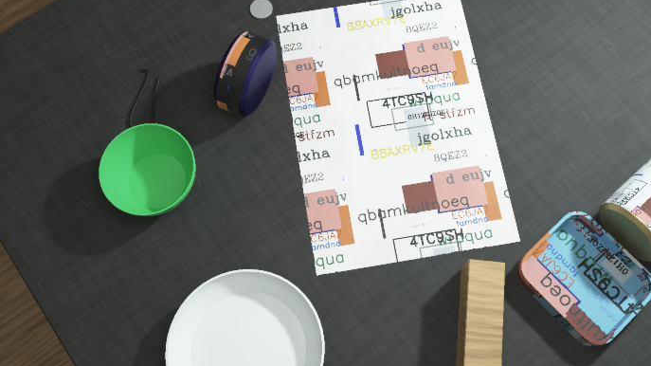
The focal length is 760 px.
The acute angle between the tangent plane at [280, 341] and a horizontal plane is 0°.
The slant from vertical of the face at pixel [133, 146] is 23°.
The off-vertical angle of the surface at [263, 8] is 90°.
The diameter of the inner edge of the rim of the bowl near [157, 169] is 9.2 cm.
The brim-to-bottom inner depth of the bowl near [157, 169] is 4.4 cm.
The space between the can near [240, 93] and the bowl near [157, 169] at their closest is 4.8 cm.
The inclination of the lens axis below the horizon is 74°.
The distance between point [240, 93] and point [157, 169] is 12.8 cm.
